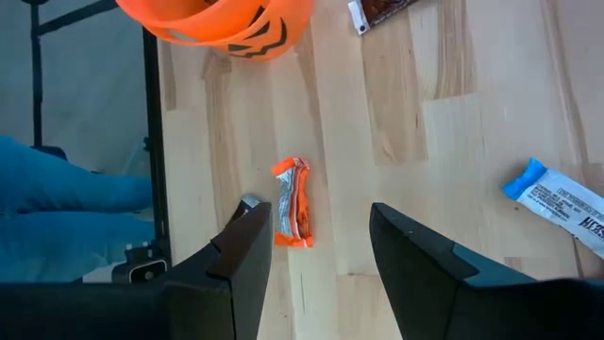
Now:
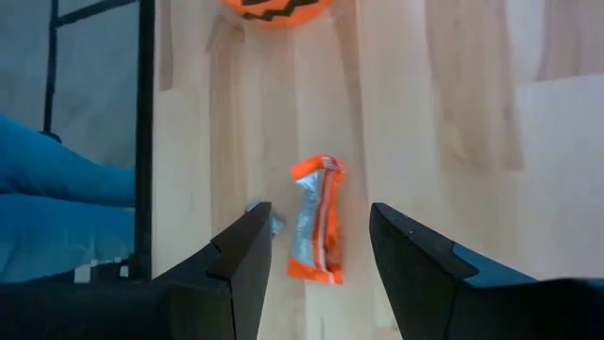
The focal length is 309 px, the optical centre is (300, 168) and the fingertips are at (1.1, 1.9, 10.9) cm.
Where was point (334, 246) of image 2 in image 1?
[304, 219]
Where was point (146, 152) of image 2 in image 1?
[160, 160]
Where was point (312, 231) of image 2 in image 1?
[289, 211]
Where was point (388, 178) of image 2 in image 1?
[340, 169]
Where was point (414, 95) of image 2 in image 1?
[356, 110]
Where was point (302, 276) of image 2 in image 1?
[285, 244]
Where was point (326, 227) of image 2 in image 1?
[298, 206]
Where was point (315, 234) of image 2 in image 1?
[291, 213]
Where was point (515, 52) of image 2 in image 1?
[420, 78]
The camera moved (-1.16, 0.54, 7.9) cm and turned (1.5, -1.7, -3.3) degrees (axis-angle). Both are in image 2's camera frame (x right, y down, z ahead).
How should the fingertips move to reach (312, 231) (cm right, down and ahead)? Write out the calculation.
In image 1: (289, 211)
Lens distortion: small
Without the rotation = (289, 211) rotated by (-1.5, 1.7, 3.3) degrees = (295, 219)
Parallax in x = 295 - 312 = -17 px
Pixels from centre = 295 - 300 = -5 px
Depth = (focal length * move right - pixels from centre * move ahead) / parallax = (309 * (-1.16) - (-5) * 7.9) / (-17) = (-358.44 - (-39.5)) / (-17) = -318.94 / (-17) = 18.8 cm
Right of the camera = (x - centre x) * depth / focal length = (312 - 300) * 18.8 / 309 = 0.7 cm
Down from the camera = (y - centre y) * depth / focal length = (231 - 168) * 18.8 / 309 = 3.8 cm
Offset = (right, down, depth) - fingertips = (0.7, 3.8, 18.8) - (1.1, 1.9, 10.9) = (-0.4, 1.9, 7.9) cm
Between the fingers? no
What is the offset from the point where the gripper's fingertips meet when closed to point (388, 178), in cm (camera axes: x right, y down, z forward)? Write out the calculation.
In image 1: (340, 169)
Lens distortion: small
Without the rotation = (340, 169) rotated by (-1.5, 1.7, 3.3) degrees = (349, 180)
Parallax in x = 349 - 388 = -39 px
Pixels from centre = 349 - 300 = 49 px
Depth = (focal length * move right - pixels from centre * move ahead) / parallax = (309 * (-1.16) - 49 * 7.9) / (-39) = (-358.44 - 387.1) / (-39) = -745.54 / (-39) = 19.1 cm
Right of the camera = (x - centre x) * depth / focal length = (388 - 300) * 19.1 / 309 = 5.4 cm
Down from the camera = (y - centre y) * depth / focal length = (178 - 168) * 19.1 / 309 = 0.6 cm
Offset = (right, down, depth) - fingertips = (5.4, 0.6, 19.1) - (1.1, 1.9, 10.9) = (4.3, -1.3, 8.2) cm
Between the fingers? no
